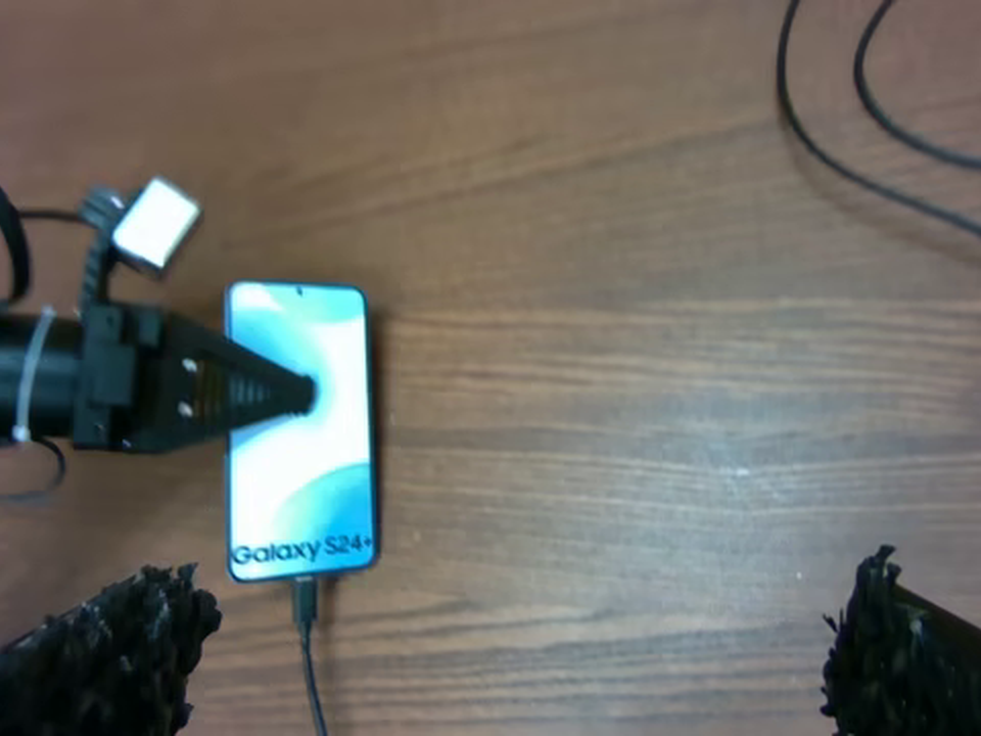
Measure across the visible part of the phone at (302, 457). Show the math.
Actual size ≈ 15.6 cm
Edge pixels: (301, 284), (303, 574)
Size in the image = √((303 - 301)² + (574 - 284)²) = 290 px
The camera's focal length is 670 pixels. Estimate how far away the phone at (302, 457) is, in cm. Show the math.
Depth = focal length · actual size / size in the image = 670 · 15.6 / 290 = 36.0 cm
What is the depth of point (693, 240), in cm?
38.1
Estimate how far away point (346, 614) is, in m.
0.362
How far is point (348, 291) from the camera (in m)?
0.379
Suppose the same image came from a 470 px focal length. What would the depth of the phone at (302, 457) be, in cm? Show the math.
Depth = focal length · actual size / size in the image = 470 · 15.6 / 290 = 25.3 cm
